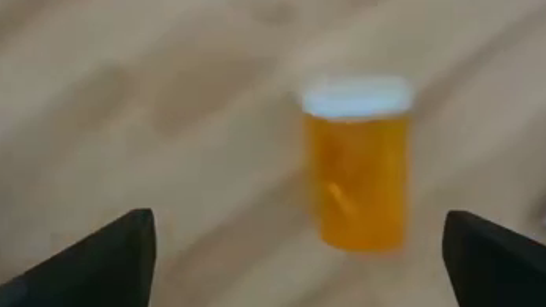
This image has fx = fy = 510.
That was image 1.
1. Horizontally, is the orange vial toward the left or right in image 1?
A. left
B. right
B.
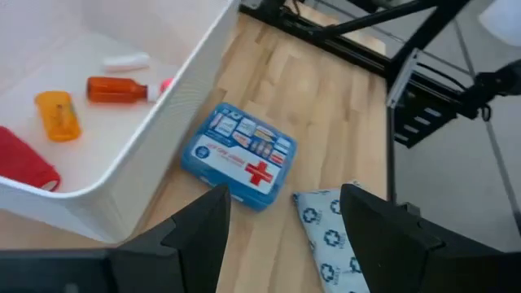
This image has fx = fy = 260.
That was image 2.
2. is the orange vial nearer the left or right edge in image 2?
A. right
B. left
B.
